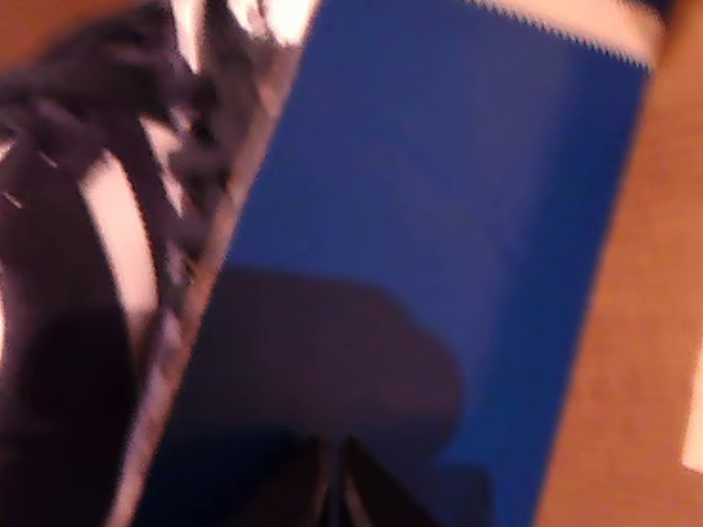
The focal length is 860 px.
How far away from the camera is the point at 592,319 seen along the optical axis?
0.215 m

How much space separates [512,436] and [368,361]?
5.4 centimetres

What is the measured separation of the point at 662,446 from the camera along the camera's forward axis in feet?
0.632

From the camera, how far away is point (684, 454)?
0.622 feet

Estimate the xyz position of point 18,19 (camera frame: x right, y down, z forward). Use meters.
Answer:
(-0.108, -0.079, 0.277)

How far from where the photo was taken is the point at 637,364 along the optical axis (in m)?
0.204

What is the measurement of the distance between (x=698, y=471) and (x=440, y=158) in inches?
3.56

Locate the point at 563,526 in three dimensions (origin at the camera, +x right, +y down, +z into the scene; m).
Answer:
(0.048, 0.060, 0.196)

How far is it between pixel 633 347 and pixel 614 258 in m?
0.025

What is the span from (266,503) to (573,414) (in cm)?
11.9

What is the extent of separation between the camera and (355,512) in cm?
10.5

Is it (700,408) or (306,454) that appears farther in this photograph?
(700,408)

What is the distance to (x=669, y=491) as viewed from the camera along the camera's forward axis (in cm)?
18.8

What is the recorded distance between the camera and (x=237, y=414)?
127mm

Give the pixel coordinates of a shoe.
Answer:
[25,317]

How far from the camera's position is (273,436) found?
0.132 m
